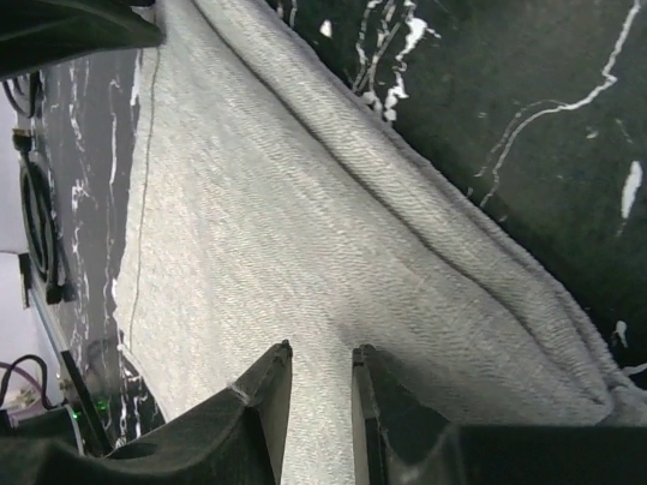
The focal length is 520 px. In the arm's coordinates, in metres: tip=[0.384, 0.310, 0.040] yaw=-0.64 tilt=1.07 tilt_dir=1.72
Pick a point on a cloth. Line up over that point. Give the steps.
Cloth: pixel (310, 240)
Where the gripper would land: (369, 341)
Gap right in the picture ≈ -0.023 m
Gap up in the picture ≈ 0.030 m
Picture right, in the arm's axes = (cos(yaw), sin(yaw)) = (cos(-0.64), sin(-0.64)) = (0.802, -0.597)
Picture up, in the arm's axes = (-sin(yaw), cos(yaw)) = (0.597, 0.802)
Move = gap right × picture right + gap up × picture up = -0.023 × (0.802, -0.597) + 0.030 × (0.597, 0.802) = (-0.001, 0.038) m
New position = tip + move = (0.384, 0.310) + (-0.001, 0.038) = (0.383, 0.348) m
Distance to move = √((-0.001)² + 0.038²) = 0.038 m
Lined up to begin with (within 0.02 m)? 0.038 ≥ 0.02, so no
